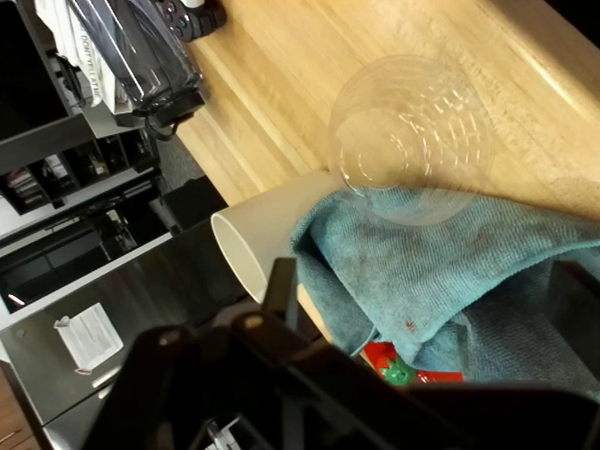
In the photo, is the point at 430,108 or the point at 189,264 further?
the point at 189,264

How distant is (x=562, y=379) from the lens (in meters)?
0.248

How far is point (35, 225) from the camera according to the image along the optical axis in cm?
500.3

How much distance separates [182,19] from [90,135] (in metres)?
4.645

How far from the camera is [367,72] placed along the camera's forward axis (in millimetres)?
326

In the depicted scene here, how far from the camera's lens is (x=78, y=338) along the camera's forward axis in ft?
7.282

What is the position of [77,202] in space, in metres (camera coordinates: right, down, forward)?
(-2.353, -0.242, 5.094)

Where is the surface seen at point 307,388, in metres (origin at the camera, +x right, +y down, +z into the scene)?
(0.002, 0.031, 0.086)

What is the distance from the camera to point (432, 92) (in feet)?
0.916

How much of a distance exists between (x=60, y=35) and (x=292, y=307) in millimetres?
863

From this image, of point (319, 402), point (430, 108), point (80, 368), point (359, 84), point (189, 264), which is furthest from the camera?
point (189, 264)

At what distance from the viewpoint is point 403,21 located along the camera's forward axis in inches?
10.89

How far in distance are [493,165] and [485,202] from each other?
0.023 m

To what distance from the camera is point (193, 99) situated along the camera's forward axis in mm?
604

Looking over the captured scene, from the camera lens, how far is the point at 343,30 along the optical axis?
0.328 m

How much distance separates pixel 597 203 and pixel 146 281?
237.5 cm

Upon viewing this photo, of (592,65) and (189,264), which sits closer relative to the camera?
(592,65)

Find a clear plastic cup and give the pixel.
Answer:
[402, 137]
